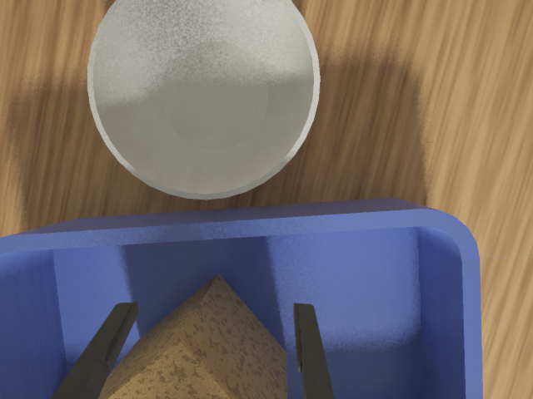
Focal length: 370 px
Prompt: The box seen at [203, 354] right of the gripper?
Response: no

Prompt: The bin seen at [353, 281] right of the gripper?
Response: yes

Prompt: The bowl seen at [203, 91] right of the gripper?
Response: no

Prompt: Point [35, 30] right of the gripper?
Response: no

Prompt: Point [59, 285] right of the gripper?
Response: no

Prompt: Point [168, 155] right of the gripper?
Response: no

